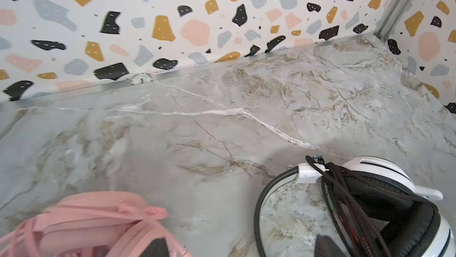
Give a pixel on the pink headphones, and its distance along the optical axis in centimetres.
column 87, row 224, 23.7 centimetres
